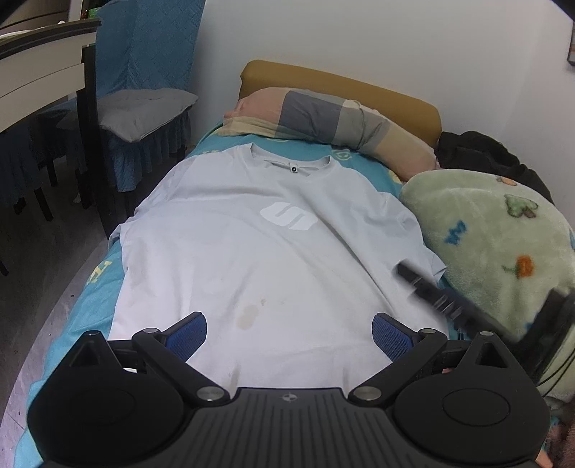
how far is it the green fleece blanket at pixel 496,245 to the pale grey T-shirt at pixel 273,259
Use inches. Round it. approx. 15 inches
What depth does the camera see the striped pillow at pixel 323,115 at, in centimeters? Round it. approx. 68 centimeters
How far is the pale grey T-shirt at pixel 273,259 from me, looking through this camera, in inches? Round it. approx. 14 inches
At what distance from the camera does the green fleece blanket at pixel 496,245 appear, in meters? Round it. approx. 0.37 meters
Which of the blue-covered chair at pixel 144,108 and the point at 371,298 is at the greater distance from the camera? the blue-covered chair at pixel 144,108
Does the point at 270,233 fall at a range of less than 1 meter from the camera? yes
